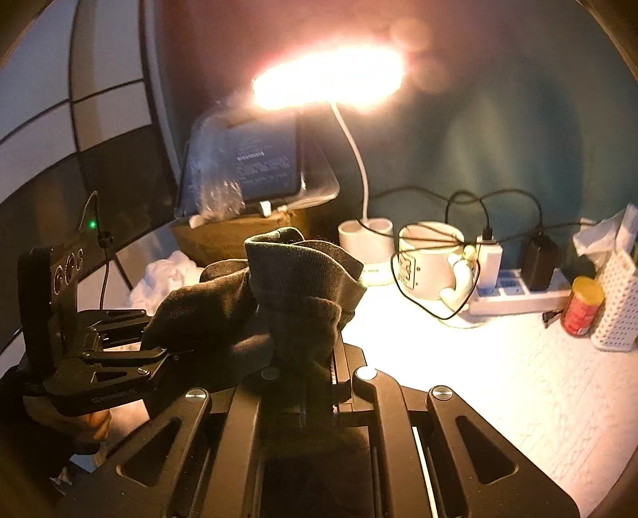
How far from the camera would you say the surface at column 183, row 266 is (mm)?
~379 mm
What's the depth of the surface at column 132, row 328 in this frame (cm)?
~15.9 cm
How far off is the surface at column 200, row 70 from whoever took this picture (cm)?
~37.4 cm
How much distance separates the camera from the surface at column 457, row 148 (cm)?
~25.4 cm
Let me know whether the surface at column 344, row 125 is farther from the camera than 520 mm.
no
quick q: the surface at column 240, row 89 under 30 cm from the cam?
no
